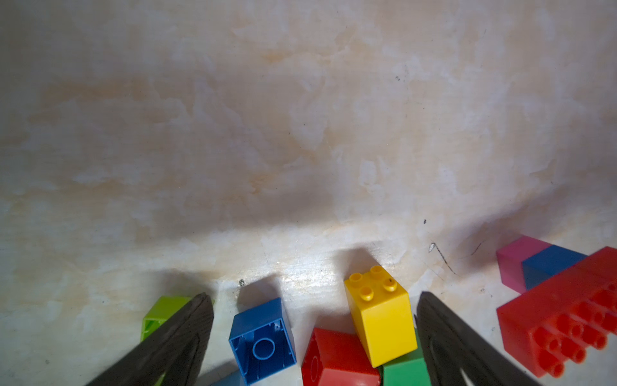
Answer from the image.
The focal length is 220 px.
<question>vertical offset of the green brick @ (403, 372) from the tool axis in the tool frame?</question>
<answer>About 73 millimetres down.</answer>
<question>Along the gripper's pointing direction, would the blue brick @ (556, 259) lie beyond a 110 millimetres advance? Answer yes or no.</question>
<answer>No</answer>
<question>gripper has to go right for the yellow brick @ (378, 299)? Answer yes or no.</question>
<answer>Yes</answer>
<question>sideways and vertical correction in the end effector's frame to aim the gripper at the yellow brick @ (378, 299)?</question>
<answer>Move 41 millimetres to the right and 30 millimetres down.</answer>
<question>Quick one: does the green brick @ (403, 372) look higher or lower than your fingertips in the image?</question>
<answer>In the image, the green brick @ (403, 372) appears lower than the fingertips.</answer>
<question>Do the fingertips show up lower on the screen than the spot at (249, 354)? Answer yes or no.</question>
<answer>No.</answer>
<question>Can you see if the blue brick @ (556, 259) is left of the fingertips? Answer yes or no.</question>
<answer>No</answer>
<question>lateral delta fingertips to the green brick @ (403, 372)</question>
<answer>Best guess: 59 millimetres to the right.</answer>
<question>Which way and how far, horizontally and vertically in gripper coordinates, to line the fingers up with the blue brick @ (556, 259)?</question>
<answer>To line the gripper up with the blue brick @ (556, 259) in its own frame, it should move 178 millimetres to the right and 28 millimetres down.</answer>
